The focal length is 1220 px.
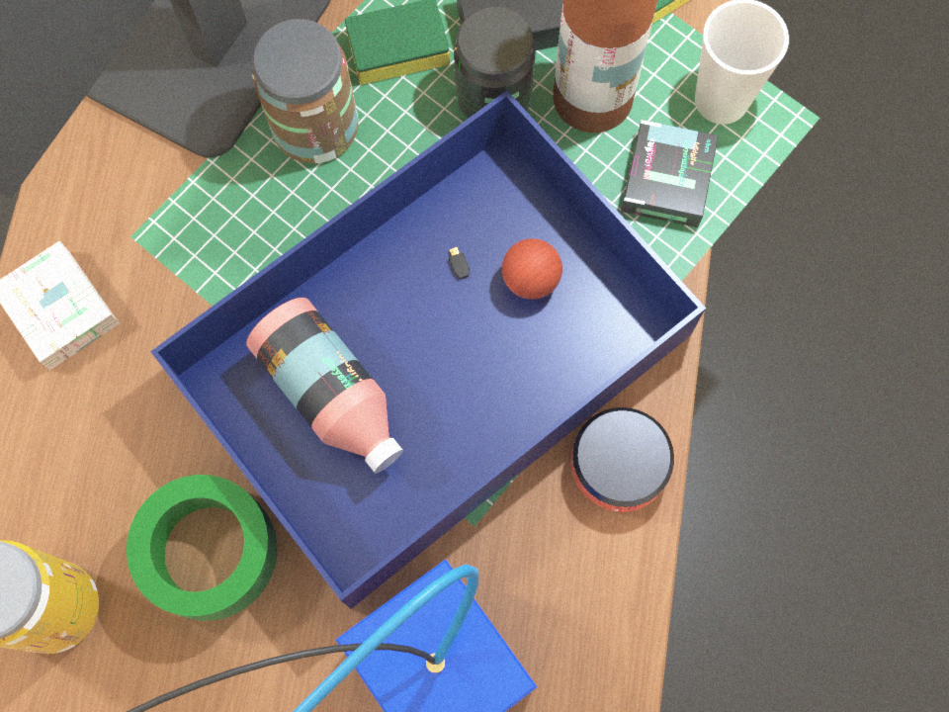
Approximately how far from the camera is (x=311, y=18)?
45.97 inches

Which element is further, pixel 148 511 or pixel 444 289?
pixel 444 289

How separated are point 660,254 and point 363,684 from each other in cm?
45.8

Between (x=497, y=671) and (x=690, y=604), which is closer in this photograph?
(x=497, y=671)

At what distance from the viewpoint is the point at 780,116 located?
1.146 metres

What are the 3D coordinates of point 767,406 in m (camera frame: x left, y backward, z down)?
(-0.430, -1.792, 0.075)

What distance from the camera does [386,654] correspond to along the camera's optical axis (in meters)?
0.911

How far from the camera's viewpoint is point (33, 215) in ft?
3.684

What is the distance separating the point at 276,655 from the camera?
1.009m

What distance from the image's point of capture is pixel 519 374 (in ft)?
3.519

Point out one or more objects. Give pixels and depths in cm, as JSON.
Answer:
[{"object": "cup", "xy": [740, 47], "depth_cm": 110.9}, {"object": "bottle", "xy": [324, 382], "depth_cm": 100.4}]

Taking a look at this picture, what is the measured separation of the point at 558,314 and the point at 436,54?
272 mm

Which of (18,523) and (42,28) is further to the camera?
(18,523)

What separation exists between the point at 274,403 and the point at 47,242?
26.4 cm

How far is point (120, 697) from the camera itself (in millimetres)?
1000

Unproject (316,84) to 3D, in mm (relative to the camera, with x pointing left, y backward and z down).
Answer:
(131, -1018, -226)

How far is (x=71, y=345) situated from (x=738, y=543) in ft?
3.365

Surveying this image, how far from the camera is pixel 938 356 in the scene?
181.2 cm
